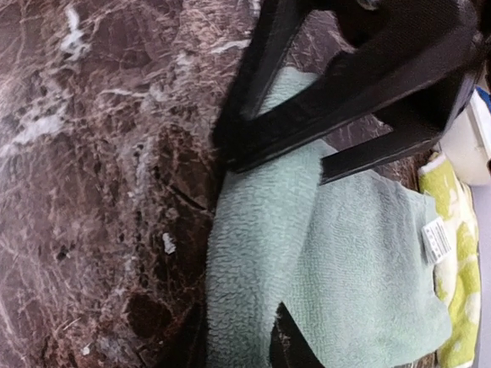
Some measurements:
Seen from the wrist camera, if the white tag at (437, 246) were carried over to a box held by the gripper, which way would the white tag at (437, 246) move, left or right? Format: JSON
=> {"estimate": "left"}
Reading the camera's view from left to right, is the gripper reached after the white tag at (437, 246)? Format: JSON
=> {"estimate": "no"}
